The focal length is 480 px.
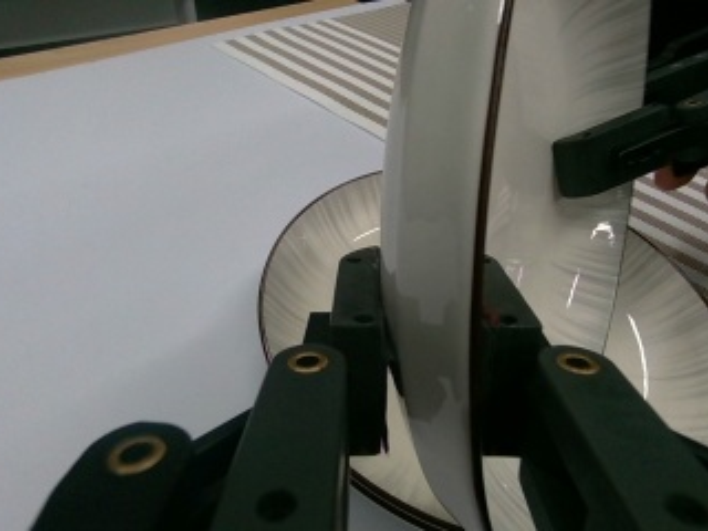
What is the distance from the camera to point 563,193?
0.19 m

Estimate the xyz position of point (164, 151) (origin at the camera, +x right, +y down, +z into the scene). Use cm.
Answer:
(-12.3, -7.4, 31.5)

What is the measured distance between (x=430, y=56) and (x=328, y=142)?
0.28 m

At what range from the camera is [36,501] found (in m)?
0.16

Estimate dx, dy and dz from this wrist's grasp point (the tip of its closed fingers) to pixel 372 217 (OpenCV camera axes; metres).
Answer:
(-0.003, -0.031, 0.127)

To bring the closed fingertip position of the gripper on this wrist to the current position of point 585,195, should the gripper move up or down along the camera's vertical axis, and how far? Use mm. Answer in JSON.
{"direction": "up", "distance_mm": 35}

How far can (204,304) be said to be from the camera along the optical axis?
0.740 feet

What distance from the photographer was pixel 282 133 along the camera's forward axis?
13.53 inches

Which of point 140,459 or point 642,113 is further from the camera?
point 642,113

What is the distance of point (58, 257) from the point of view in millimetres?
238

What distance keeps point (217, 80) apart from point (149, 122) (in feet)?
0.28

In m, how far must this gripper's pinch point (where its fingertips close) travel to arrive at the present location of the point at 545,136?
0.11

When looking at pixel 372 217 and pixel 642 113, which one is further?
pixel 372 217

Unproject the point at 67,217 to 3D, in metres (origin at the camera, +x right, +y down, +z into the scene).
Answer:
(-0.153, -0.025, 0.259)

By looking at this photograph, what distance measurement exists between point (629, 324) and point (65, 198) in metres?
0.30

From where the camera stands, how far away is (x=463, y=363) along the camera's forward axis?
71mm

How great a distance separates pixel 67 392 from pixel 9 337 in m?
0.04

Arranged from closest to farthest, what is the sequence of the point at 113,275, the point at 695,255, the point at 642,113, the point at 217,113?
the point at 642,113 < the point at 113,275 < the point at 695,255 < the point at 217,113

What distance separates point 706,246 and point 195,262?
298 mm

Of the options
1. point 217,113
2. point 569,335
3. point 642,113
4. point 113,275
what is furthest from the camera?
point 217,113

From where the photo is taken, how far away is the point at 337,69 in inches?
16.88

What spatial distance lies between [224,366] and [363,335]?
5.40 inches

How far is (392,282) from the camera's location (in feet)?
0.26

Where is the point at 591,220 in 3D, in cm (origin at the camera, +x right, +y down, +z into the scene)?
(10.0, -1.9, 19.9)

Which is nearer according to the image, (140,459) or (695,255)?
(140,459)

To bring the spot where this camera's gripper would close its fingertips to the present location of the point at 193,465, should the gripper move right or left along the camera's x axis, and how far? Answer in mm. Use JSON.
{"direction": "left", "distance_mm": 33}

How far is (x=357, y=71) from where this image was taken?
0.43 m
